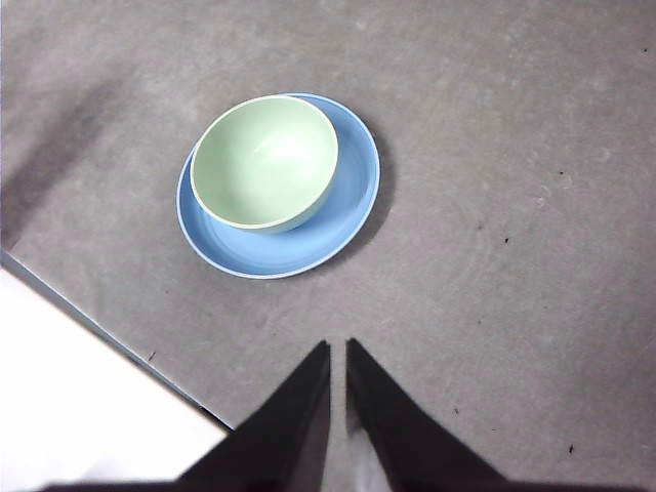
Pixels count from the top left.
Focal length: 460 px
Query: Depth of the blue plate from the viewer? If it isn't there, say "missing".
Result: 0.434 metres.
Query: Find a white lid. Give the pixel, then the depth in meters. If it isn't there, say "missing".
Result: missing
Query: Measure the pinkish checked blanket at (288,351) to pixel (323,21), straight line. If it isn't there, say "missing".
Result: missing
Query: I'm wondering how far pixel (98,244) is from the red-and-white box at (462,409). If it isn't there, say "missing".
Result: missing
